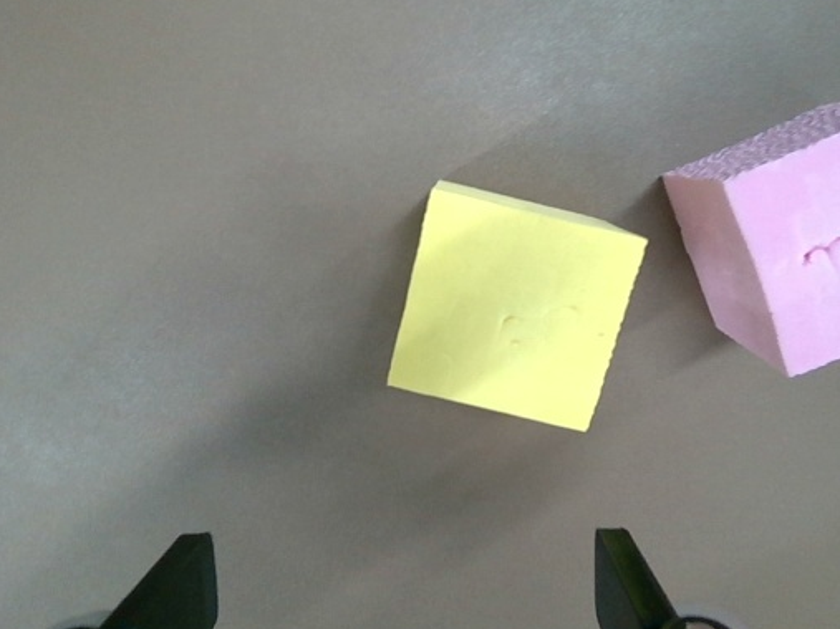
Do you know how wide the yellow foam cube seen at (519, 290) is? About 2.4 inches.
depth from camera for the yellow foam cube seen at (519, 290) About 7.1 inches.
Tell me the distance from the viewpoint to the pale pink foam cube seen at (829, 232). About 6.9 inches.
